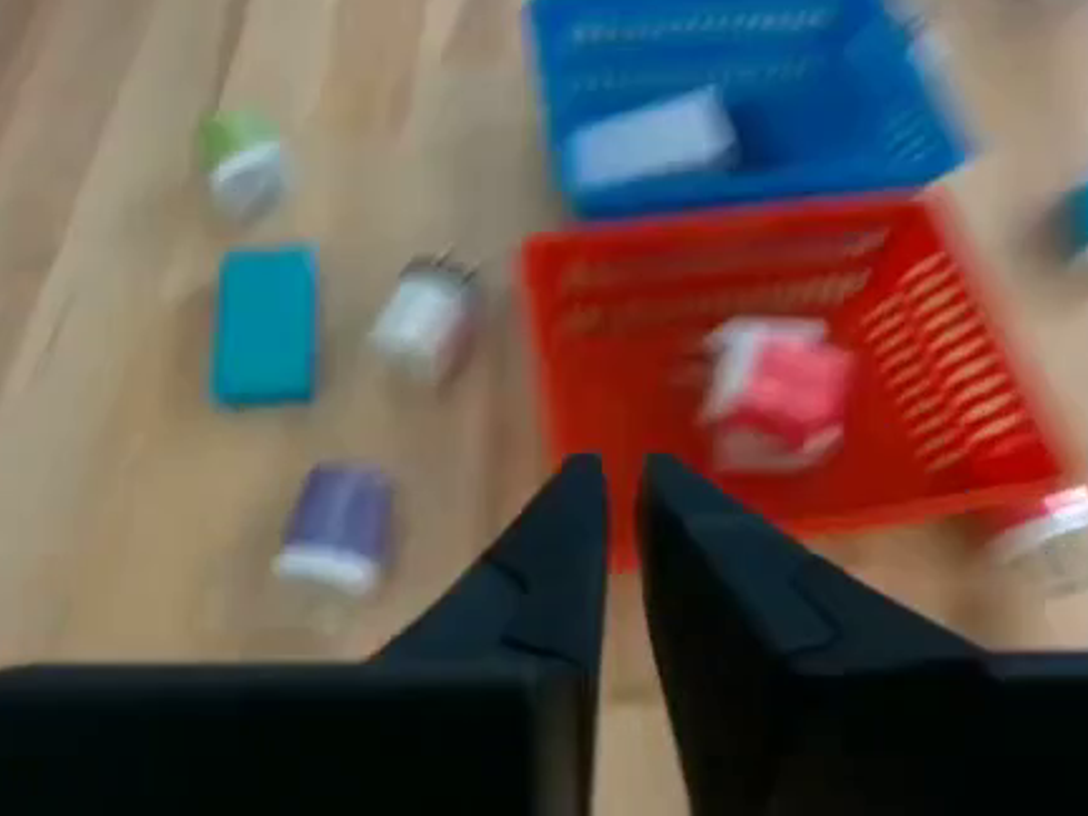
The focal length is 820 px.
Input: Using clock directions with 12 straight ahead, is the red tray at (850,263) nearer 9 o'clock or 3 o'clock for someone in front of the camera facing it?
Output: 9 o'clock
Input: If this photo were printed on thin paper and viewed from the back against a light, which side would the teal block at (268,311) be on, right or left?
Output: right
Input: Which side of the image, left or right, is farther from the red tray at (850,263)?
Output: left
